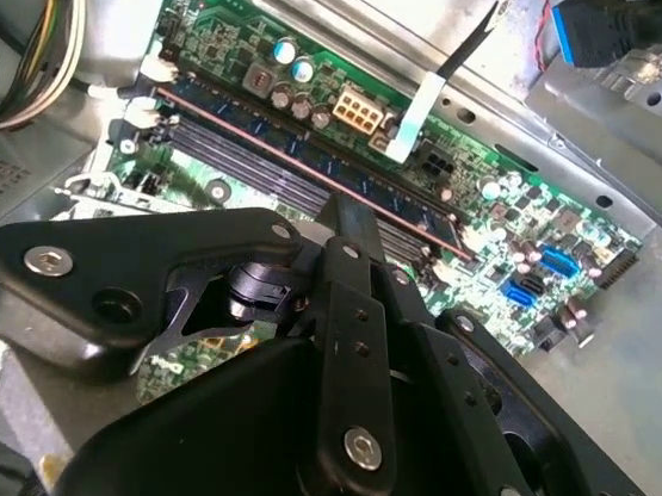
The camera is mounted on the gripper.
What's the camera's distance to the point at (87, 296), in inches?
2.7 in, roughly.
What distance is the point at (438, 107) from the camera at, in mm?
204 mm or so.
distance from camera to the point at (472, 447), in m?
Looks like 0.071 m.
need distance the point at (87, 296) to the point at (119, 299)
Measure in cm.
Somewhere around 0.5 cm.
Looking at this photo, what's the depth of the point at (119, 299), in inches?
Maybe 2.8 in.
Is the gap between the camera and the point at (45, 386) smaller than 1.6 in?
no
